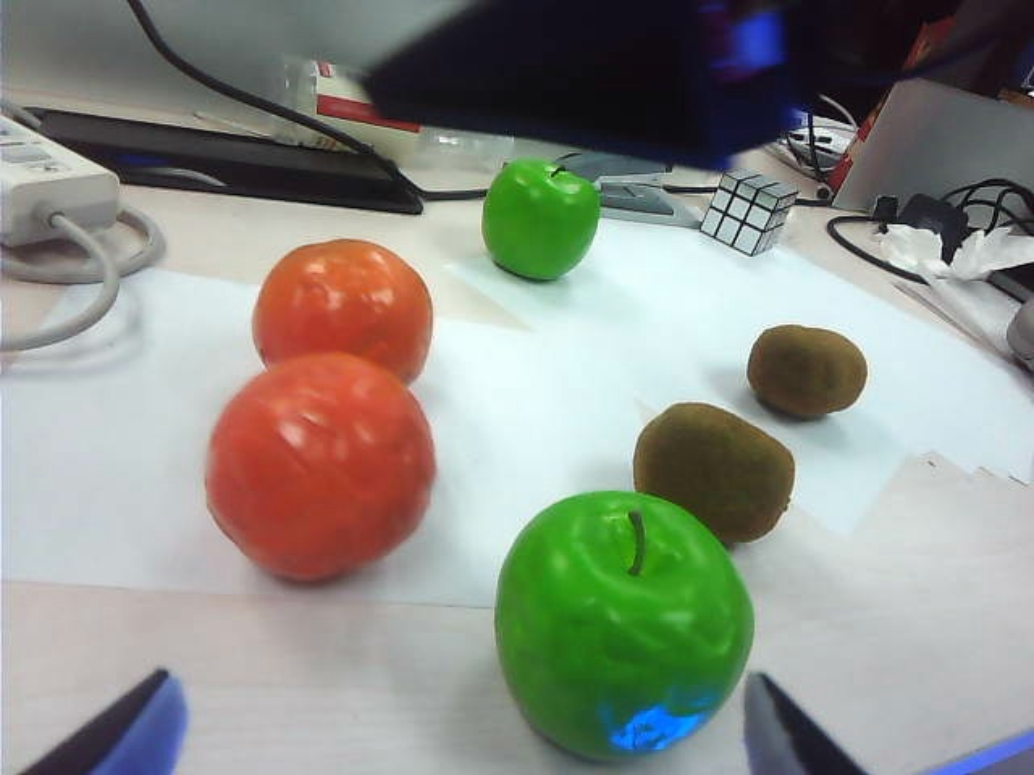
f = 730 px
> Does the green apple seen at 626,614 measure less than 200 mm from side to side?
Yes
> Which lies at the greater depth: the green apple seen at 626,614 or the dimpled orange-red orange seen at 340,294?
The dimpled orange-red orange, by depth.
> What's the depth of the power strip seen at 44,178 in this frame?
Estimated at 354 mm.
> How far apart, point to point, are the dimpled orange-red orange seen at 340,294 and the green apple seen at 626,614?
Straight line: 177 mm.
